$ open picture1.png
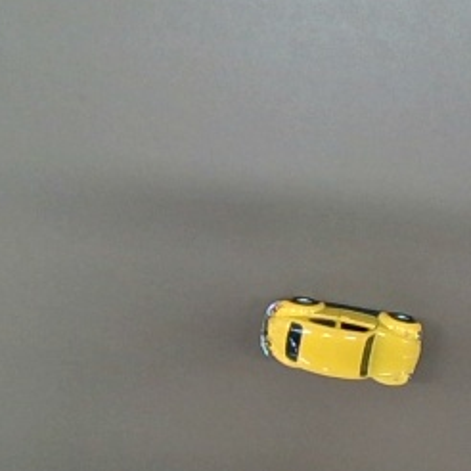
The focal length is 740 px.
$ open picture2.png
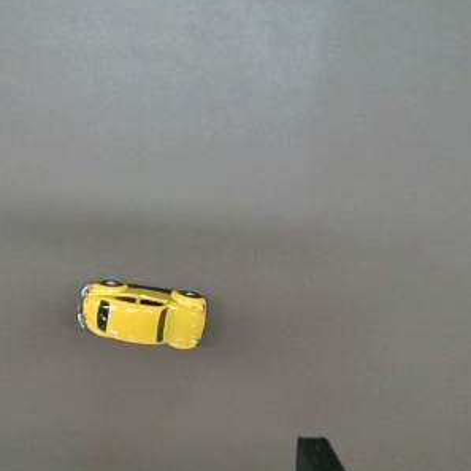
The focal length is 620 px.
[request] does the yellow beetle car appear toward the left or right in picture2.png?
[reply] Left.
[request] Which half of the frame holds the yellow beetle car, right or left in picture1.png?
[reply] Right.
